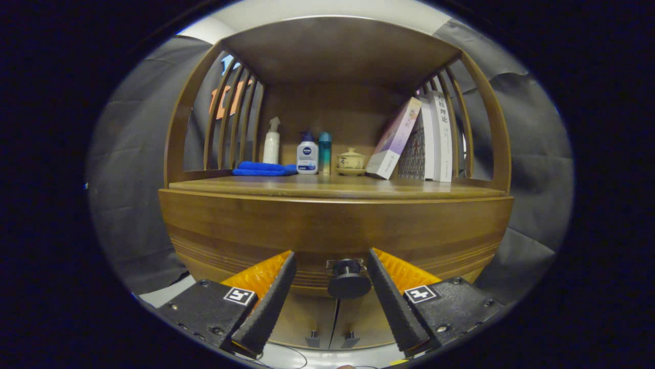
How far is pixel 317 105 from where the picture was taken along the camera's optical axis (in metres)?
0.469

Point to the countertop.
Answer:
(327,187)

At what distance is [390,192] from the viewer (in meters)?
0.152

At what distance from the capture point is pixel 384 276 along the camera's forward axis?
90 mm

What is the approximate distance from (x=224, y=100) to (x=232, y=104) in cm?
63.1

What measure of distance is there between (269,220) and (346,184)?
118mm

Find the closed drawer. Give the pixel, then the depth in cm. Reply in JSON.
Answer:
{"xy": [335, 226], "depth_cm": 14.3}

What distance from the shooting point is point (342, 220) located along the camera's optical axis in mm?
142

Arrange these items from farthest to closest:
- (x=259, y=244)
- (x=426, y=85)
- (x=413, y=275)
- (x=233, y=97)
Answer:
(x=426, y=85) → (x=233, y=97) → (x=259, y=244) → (x=413, y=275)

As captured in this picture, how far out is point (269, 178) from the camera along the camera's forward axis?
0.960 ft

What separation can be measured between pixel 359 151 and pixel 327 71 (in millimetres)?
317

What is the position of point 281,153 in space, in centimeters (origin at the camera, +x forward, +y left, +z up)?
(48.5, 15.8, 11.8)

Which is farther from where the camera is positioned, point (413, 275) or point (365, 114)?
point (365, 114)

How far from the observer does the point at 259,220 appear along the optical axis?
142mm

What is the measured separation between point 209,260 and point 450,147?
1.681 feet

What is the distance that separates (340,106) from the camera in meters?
0.470

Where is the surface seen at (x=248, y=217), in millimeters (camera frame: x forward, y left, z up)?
(142, 80, -34)

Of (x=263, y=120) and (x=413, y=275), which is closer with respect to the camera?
(x=413, y=275)

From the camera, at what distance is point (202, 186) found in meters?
0.157
